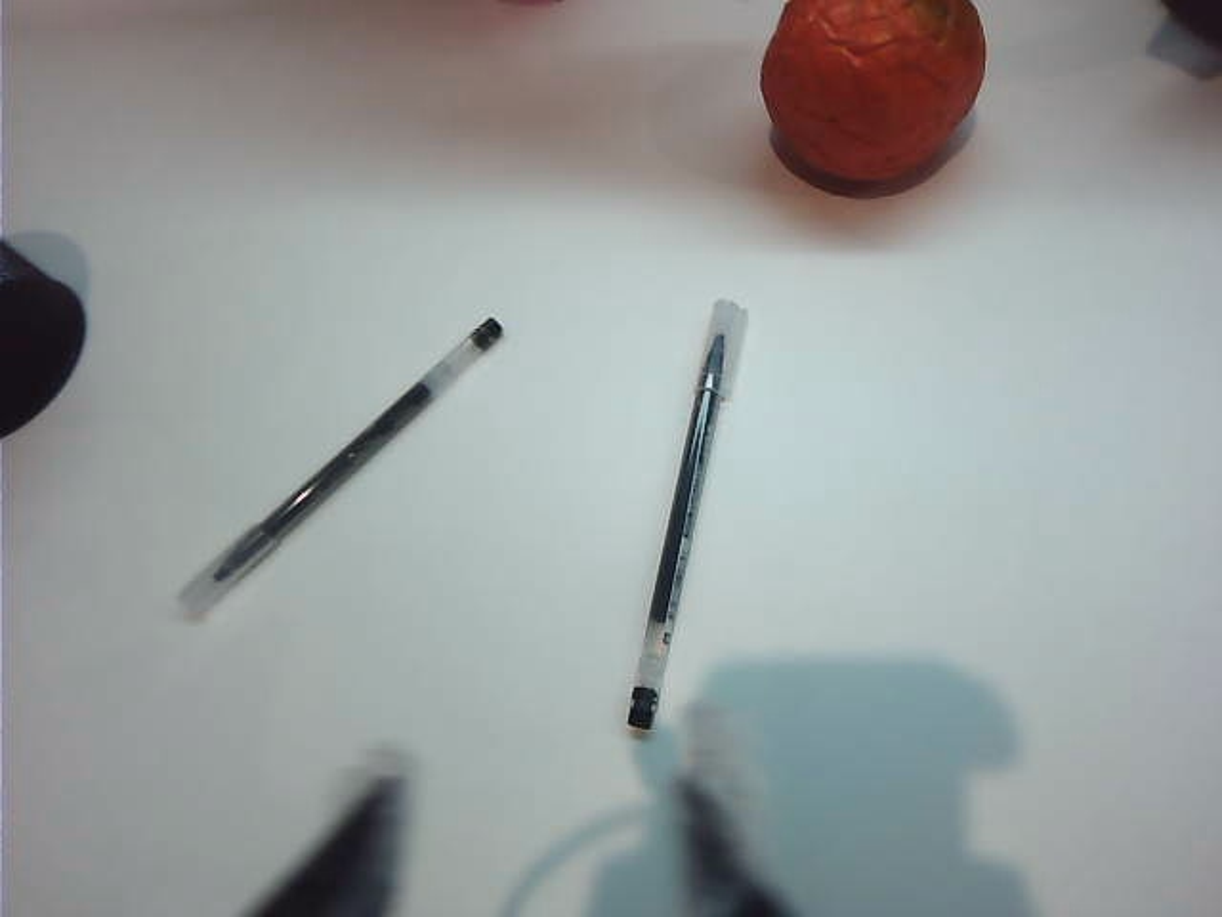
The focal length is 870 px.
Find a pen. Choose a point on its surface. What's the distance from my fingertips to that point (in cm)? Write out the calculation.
Where the fingertips would meet: pixel (540, 794), depth: about 9.6 cm
Pen: pixel (243, 554), depth: about 31.5 cm
Forward = object depth - fingertip depth = 31.5 - 9.6 = 21.9 cm
Right of the fingertips: about -12.8 cm
Down from the fingertips: about -0.1 cm
Distance = sqrt(forward^2 + right^2 + down^2) = sqrt(21.9^2 + (-12.8)^2 + (-0.1)^2) = 25.4 cm
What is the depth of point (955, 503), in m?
0.27
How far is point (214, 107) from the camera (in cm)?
42.6
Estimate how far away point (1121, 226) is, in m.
0.30
